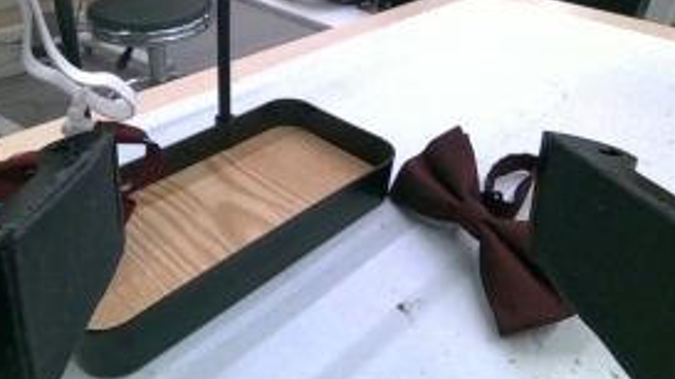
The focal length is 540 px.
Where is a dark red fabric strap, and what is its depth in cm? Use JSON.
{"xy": [436, 191], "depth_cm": 28.9}
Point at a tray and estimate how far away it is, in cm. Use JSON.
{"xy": [278, 177], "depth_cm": 32.3}
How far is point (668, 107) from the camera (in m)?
0.422
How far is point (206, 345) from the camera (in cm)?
23.0
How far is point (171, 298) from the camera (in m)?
0.217
